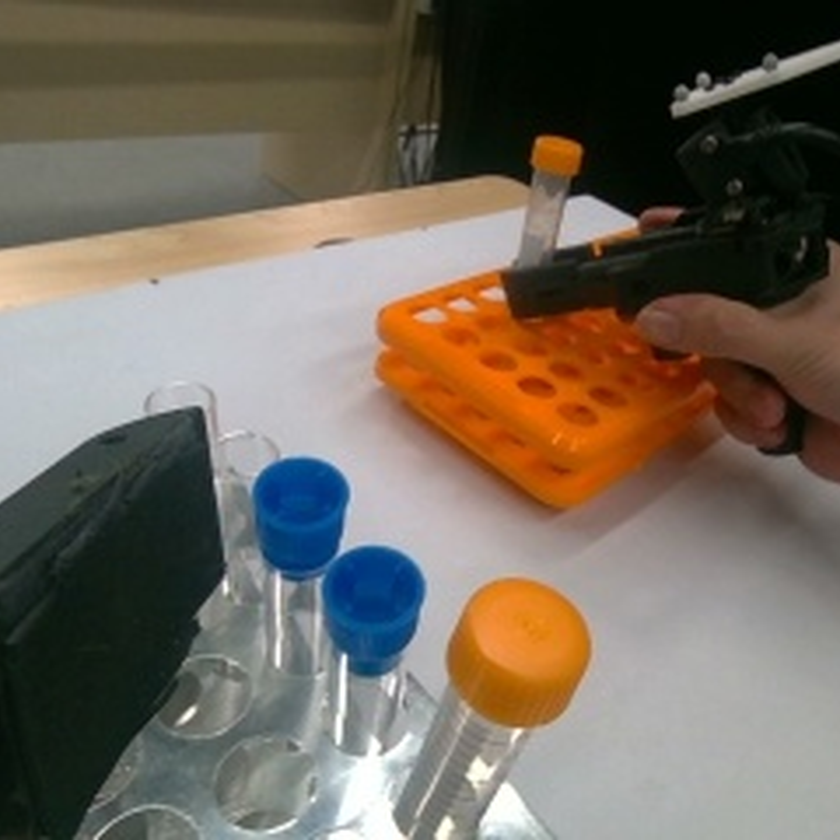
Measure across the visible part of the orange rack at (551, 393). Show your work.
Actual span ≈ 13.4 cm
Edges: (413, 294), (651, 453)
Span in pixels = √((651 - 413)² + (453 - 294)²) = 286 px
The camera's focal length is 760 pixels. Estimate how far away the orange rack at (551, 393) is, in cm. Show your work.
Depth = focal length · actual span / span in pixels = 760 · 13.4 / 286 = 35.6 cm
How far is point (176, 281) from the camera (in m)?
0.421
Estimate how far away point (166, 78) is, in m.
1.481
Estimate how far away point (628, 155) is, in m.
1.348
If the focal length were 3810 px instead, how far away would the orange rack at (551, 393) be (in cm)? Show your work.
Depth = focal length · actual span / span in pixels = 3810 · 13.4 / 286 = 178.5 cm
